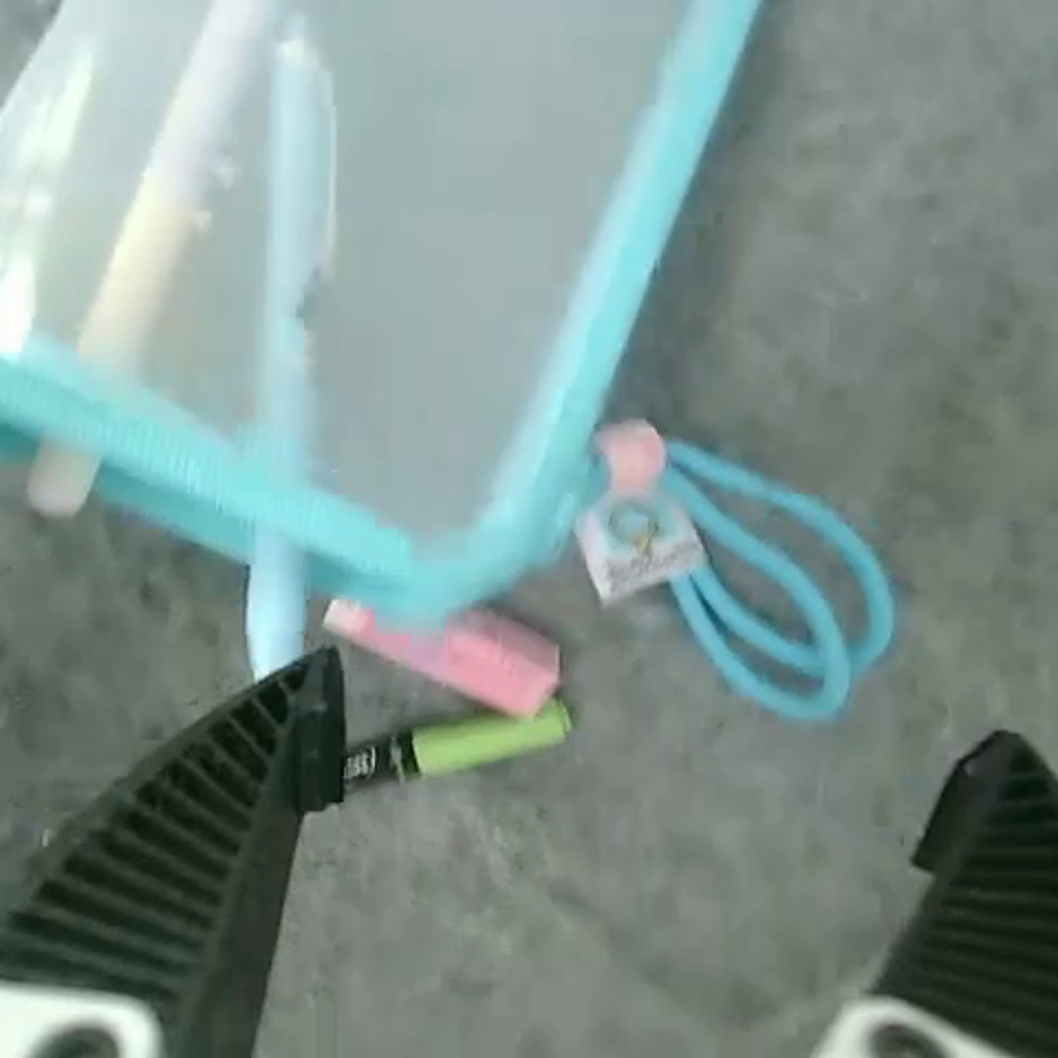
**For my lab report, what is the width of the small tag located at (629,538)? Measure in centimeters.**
Measured across, the small tag located at (629,538) comes to 2.8 centimeters.

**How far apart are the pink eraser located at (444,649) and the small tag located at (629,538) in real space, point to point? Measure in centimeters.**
Measured point to point, the pink eraser located at (444,649) and the small tag located at (629,538) are 5.5 centimeters apart.

